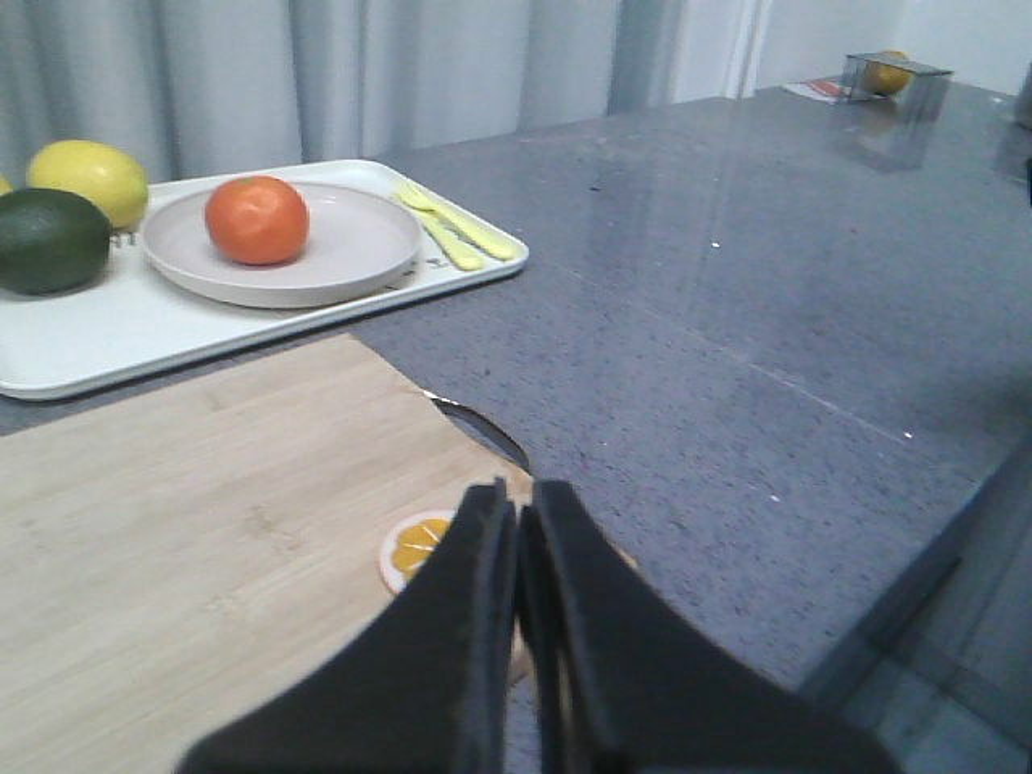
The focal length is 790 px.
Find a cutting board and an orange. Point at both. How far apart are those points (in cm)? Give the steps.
Cutting board: at (195, 524), depth ≈ 34.4 cm
Orange: at (255, 216), depth ≈ 54.6 cm
Difference in the image plane ≈ 17.3 cm
Depth difference = 54.6 - 34.4 = 20.2 cm
Total distance = sqrt(difference in the image plane^2 + depth difference^2) = sqrt(17.3^2 + 20.2^2) = 26.6 cm
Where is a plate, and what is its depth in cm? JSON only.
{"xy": [363, 237], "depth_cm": 64.5}
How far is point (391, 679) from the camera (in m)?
0.069
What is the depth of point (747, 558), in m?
0.379
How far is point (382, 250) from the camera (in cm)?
62.7
